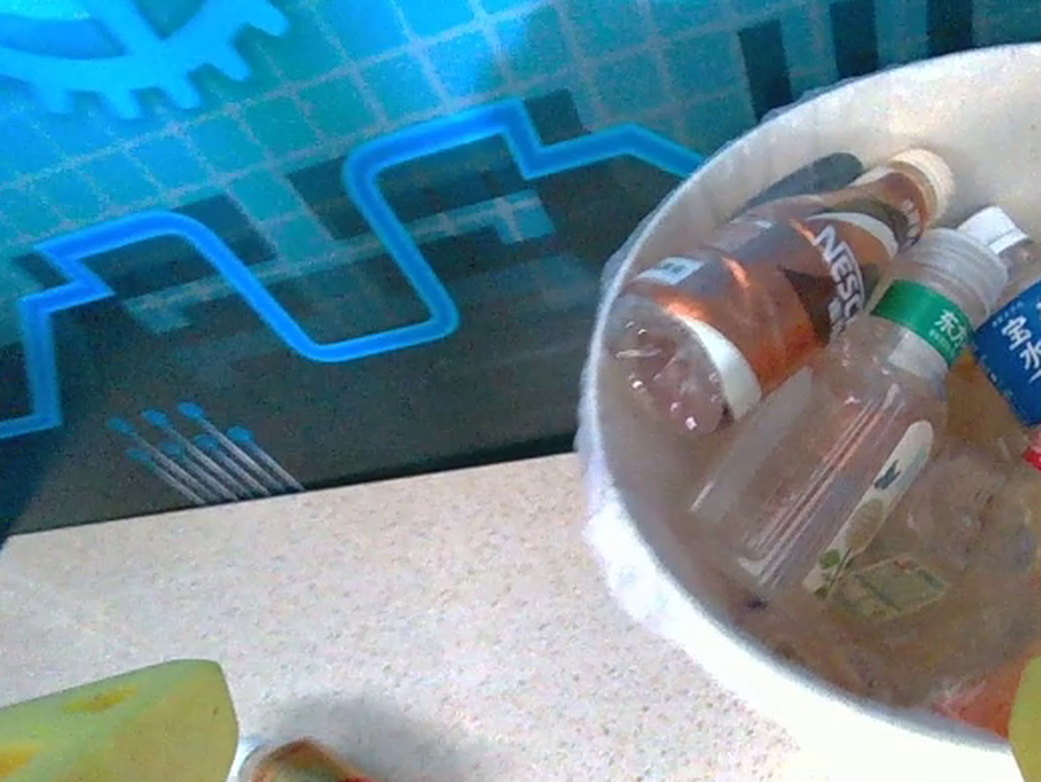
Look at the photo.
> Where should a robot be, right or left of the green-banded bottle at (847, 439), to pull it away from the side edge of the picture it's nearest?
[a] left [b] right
a
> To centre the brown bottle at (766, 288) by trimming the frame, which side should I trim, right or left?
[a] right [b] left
b
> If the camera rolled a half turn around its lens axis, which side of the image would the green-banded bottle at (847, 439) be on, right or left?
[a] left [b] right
a
